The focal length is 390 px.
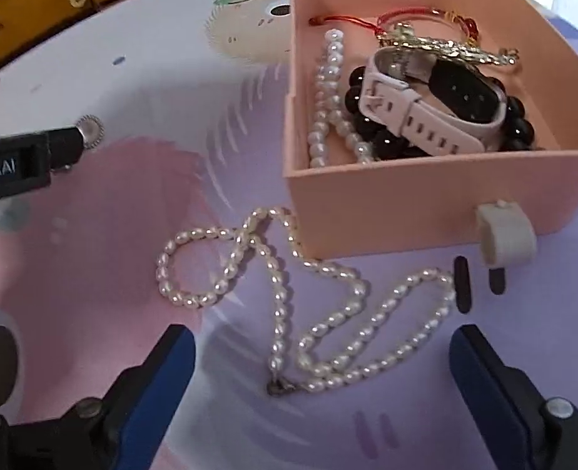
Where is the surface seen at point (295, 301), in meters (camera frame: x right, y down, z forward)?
(0.002, 0.024, 0.136)

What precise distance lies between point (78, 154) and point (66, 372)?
10.7 centimetres

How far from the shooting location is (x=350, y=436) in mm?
109

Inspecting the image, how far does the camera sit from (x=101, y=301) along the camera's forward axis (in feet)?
0.48

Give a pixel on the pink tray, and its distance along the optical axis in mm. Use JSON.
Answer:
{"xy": [446, 195], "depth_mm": 110}

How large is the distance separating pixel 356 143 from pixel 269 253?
0.06 meters

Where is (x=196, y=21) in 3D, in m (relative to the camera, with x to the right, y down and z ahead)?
(-0.076, -0.166, 0.262)

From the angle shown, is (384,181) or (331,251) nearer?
(384,181)

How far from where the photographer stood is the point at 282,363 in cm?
12.5

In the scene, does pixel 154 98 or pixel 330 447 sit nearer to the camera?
pixel 330 447

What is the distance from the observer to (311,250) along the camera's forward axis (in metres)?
0.14

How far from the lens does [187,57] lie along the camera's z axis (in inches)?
9.14

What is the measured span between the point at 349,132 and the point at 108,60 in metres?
0.21

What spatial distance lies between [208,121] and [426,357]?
6.07 inches

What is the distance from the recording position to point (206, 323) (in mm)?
137

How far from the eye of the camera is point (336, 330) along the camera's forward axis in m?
0.13

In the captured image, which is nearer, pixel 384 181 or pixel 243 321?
pixel 384 181

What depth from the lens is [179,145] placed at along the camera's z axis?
18.7cm
